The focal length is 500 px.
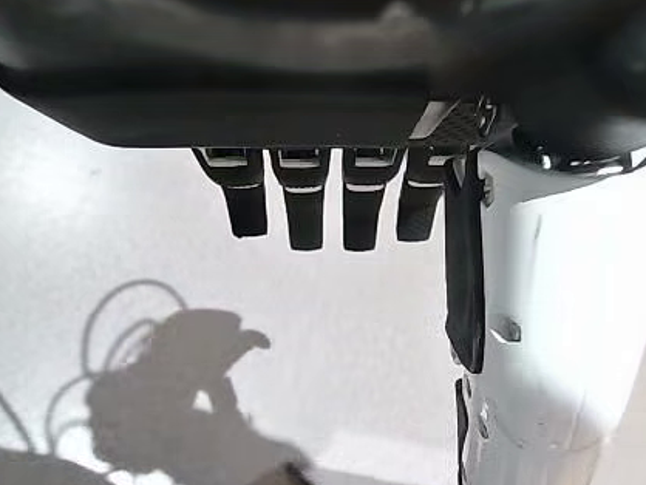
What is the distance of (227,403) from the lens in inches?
20.63

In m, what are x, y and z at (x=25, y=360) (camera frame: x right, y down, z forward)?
(-0.289, 0.116, 0.491)

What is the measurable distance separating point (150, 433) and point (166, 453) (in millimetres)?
25

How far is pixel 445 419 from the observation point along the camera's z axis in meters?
0.578

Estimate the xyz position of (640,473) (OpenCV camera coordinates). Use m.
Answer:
(0.395, 0.288, 0.596)

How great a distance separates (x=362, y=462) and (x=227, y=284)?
0.248 meters

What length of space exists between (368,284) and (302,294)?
3.29 inches

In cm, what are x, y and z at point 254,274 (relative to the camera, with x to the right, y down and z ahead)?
(-7.9, 3.7, 57.7)

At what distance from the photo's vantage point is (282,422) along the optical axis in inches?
20.95

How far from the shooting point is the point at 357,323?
0.588 m

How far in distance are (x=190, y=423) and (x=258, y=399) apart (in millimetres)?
73

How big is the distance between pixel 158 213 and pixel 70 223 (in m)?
0.089

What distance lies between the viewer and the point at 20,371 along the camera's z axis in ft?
1.596

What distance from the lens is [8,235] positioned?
0.527 m

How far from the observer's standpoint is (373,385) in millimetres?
569

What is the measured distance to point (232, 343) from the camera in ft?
1.791

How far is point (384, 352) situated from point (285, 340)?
4.68 inches

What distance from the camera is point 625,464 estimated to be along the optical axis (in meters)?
0.593
